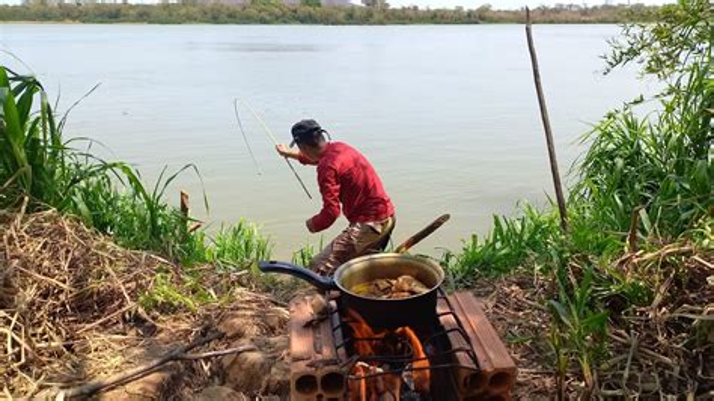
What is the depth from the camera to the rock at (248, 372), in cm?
267.6
